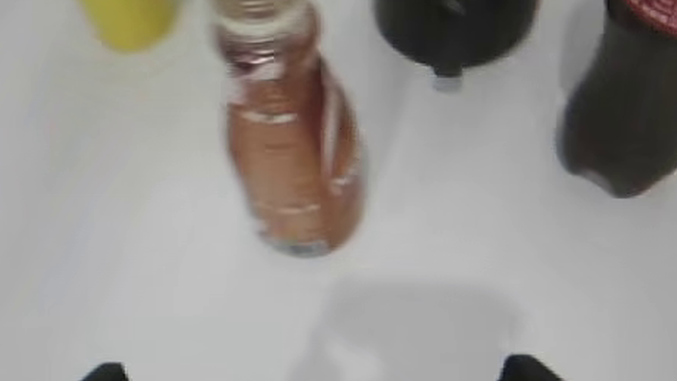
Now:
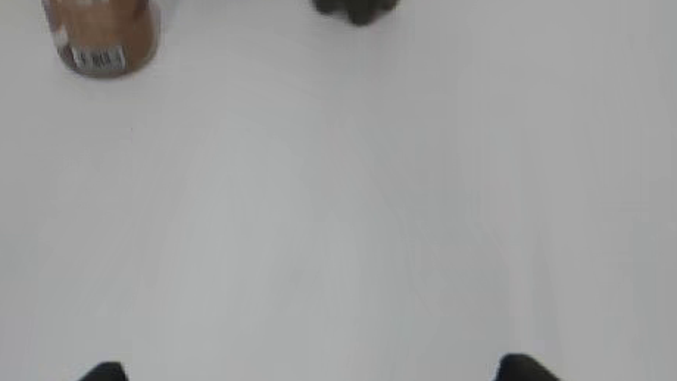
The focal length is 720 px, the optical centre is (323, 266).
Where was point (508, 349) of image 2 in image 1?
out of view
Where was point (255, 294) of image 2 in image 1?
out of view
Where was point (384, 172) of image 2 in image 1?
out of view
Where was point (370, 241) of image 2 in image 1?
out of view
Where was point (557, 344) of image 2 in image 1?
out of view
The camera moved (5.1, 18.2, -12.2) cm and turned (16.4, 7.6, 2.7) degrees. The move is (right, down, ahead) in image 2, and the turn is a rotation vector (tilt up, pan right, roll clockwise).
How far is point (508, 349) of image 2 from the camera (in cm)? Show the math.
Match in image 1: out of view, so can't triangulate
Depth: about 30.7 cm
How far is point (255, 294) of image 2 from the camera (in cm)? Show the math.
Match in image 1: out of view, so can't triangulate
Depth: about 32.2 cm
